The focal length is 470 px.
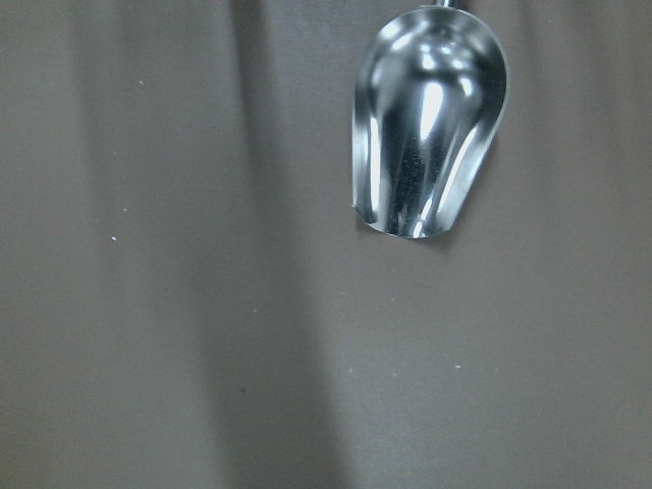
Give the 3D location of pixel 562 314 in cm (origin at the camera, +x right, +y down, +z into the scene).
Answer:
(16.8, 5.1, 33.5)

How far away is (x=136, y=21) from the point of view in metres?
0.353

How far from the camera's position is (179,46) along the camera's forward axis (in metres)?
0.351

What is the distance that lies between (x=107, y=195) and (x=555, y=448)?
0.377 m

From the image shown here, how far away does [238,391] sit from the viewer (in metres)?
0.350

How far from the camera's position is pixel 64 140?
0.356 m

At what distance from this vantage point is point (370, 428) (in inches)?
13.56

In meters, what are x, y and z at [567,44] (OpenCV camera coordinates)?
(0.171, -0.141, 0.334)

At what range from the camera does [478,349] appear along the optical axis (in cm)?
33.9

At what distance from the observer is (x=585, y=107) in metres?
0.333

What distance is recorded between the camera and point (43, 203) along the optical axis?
35.7 cm

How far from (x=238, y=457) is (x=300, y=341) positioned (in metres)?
0.098

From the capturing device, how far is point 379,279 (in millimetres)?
343

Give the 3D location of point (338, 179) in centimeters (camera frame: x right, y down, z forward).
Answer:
(0.8, -4.6, 34.5)

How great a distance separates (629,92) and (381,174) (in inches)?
7.33

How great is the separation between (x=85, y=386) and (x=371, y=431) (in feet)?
0.716

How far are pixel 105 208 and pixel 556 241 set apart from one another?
0.332 meters

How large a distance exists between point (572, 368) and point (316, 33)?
304 millimetres
